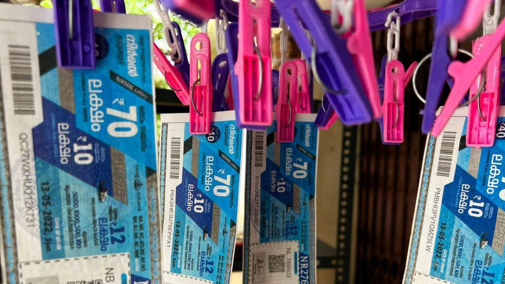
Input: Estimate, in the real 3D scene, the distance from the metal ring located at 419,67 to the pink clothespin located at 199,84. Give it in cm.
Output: around 15.2 cm
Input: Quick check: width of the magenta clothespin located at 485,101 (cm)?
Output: around 1.9 cm
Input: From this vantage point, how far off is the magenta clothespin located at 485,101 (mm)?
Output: around 270 mm
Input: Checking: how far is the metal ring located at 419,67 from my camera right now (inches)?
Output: around 10.2 in
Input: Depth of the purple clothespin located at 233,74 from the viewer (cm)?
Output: around 24.9 cm
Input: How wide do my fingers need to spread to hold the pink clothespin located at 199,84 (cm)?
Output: around 1.6 cm
